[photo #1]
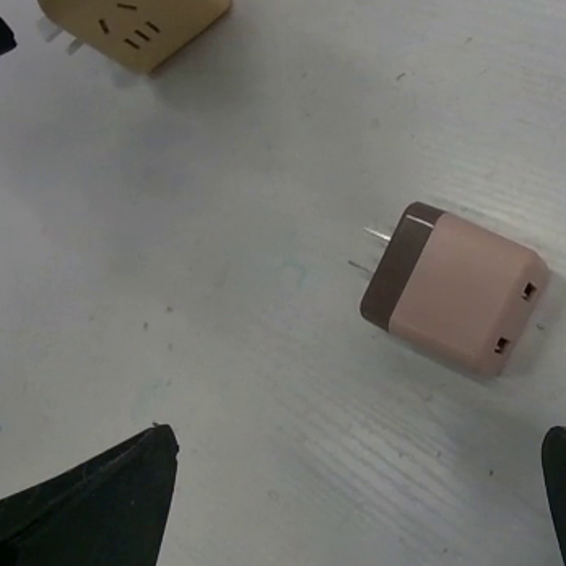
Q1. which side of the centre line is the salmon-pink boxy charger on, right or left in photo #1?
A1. right

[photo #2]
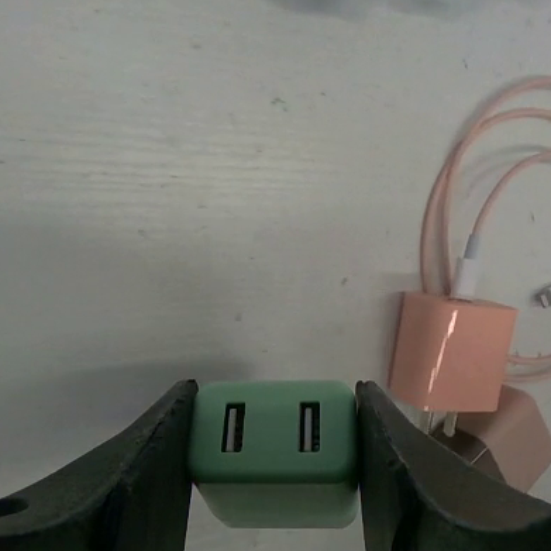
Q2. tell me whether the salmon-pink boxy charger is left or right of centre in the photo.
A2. right

